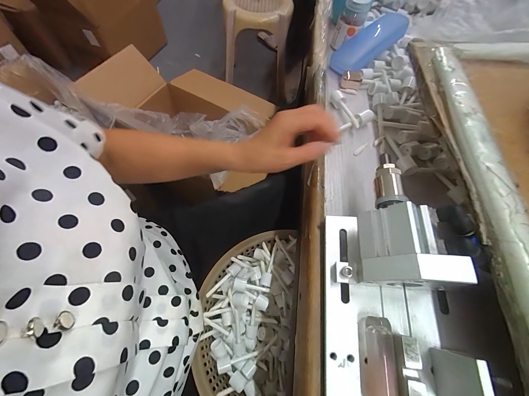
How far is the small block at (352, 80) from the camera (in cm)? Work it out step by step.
Endpoints: (340, 80), (362, 80)
True size ≈ 3.7 cm
Size in the image = 362 - 340 = 22 px
Focal length ≈ 230 px
Depth = focal length * true size / size in the image = 230 * 3.7 / 22 = 38.7 cm
